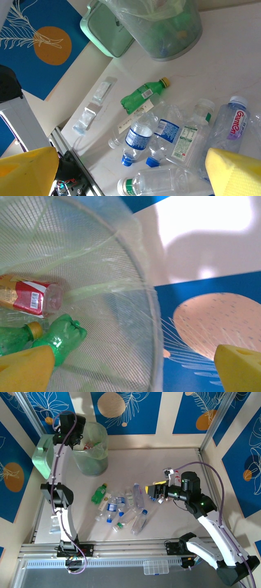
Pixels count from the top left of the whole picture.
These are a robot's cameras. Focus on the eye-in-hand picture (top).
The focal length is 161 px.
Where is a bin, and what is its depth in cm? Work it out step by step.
Location: (110, 32)
Edges: (87, 12), (126, 50)
Apparent size = sqrt((126 - 87)**2 + (50 - 12)**2) = 54 px
Physical size ~ 23.5 cm
Depth = focal length * physical size / apparent size = 161 * 23.5 / 54 = 70.1 cm
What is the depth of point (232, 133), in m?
0.291
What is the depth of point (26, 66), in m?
0.654
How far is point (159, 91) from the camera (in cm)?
49.3
